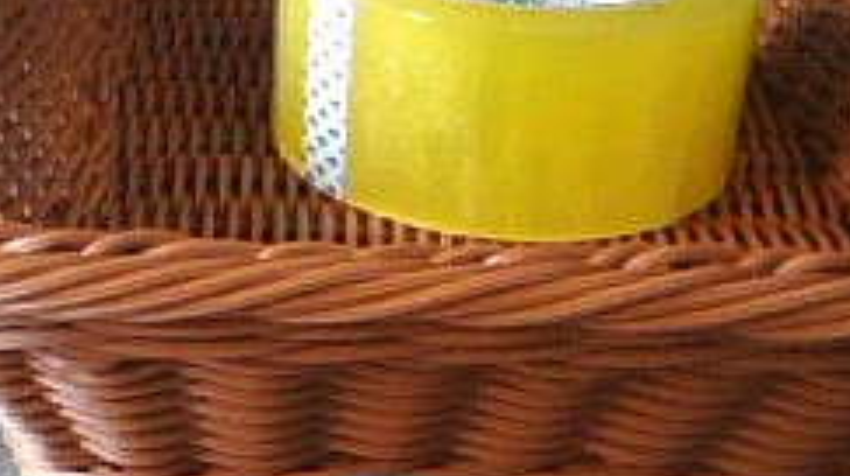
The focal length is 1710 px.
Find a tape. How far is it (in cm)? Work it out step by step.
Pixel: (515, 57)
Endpoints: (276, 42), (744, 78)
Span in pixels = √((744 − 276)² + (78 − 42)²) = 469 px
True span ≈ 10.4 cm
Distance from the camera = focal length × true span ÷ span in pixels = 1710 × 10.4 ÷ 469 = 37.9 cm
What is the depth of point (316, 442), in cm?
27.6
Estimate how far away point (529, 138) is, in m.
0.36
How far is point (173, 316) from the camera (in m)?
0.24
